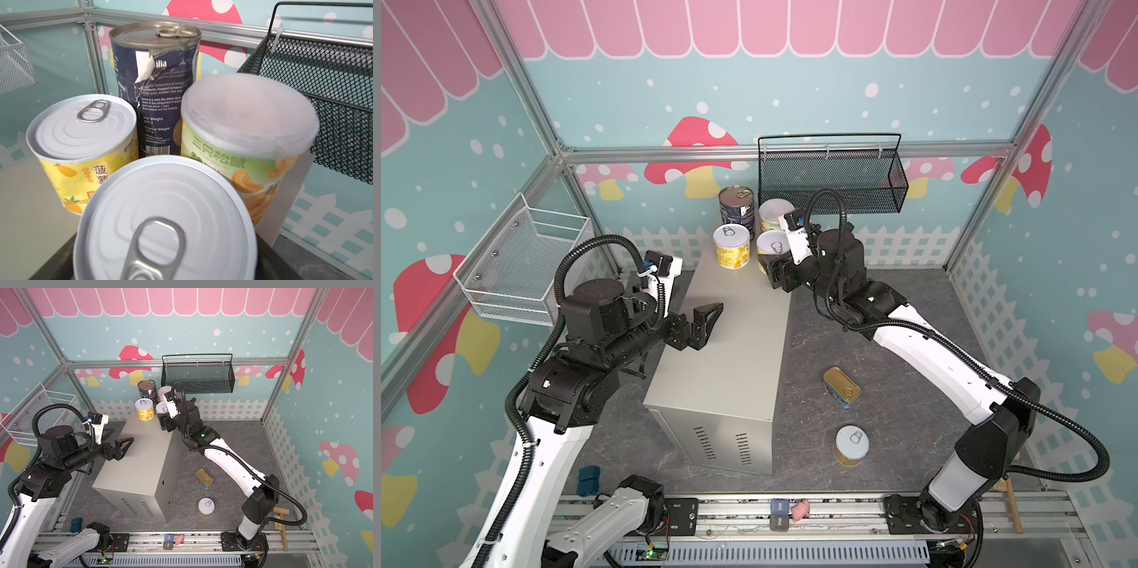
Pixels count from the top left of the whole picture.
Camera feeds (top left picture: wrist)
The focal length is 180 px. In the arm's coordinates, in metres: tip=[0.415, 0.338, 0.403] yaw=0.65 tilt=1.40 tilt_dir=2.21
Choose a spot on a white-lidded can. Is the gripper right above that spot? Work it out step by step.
White-lidded can: at (247, 136)
Going straight down, the gripper lands at: (164, 238)
Error right in the picture ≈ 0.038 m
Error up in the picture ≈ 0.022 m
Picture right, in the arm's axes = (cos(yaw), sin(yaw)) = (cos(0.65), sin(0.65)) = (0.796, 0.605)
Picture up, in the arm's axes = (-sin(yaw), cos(yaw)) = (-0.605, 0.796)
Move = error right × picture right + error up × picture up = 0.038 × (0.796, 0.605) + 0.022 × (-0.605, 0.796) = (0.017, 0.041) m
New position = tip + move = (0.415, 0.338) + (0.017, 0.041) = (0.432, 0.379) m
Distance to move = √(0.017² + 0.041²) = 0.044 m
Lined up (within 0.02 m)? 0.044 ≥ 0.02, so no
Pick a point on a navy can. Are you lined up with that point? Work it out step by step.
Navy can: at (157, 91)
Going straight down, the gripper lands at: (164, 238)
Error right in the picture ≈ -0.005 m
Error up in the picture ≈ 0.086 m
Picture right, in the arm's axes = (cos(yaw), sin(yaw)) = (cos(0.65), sin(0.65)) = (0.796, 0.605)
Picture up, in the arm's axes = (-sin(yaw), cos(yaw)) = (-0.605, 0.796)
Move = error right × picture right + error up × picture up = -0.005 × (0.796, 0.605) + 0.086 × (-0.605, 0.796) = (-0.056, 0.065) m
New position = tip + move = (0.415, 0.338) + (-0.056, 0.065) = (0.359, 0.403) m
Distance to move = √((-0.056)² + 0.065²) = 0.086 m
Lined up (within 0.02 m)? 0.086 ≥ 0.02, so no
